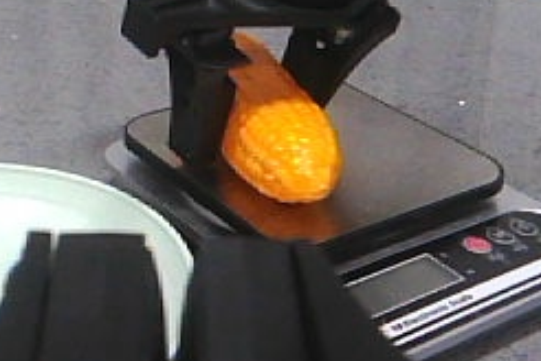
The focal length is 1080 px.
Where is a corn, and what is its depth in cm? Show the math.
Pixel: (280, 146)
Endpoints: (229, 162), (306, 93)
Size in pixels = √((306 - 229)² + (162 - 93)²) = 103 px
Actual size ≈ 4.6 cm
Depth = focal length · actual size / size in pixels = 1080 · 4.6 / 103 = 48.2 cm
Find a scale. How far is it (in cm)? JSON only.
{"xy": [447, 254], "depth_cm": 44.6}
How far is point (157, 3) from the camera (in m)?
0.43
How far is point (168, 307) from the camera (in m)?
0.40
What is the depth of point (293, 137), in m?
0.45
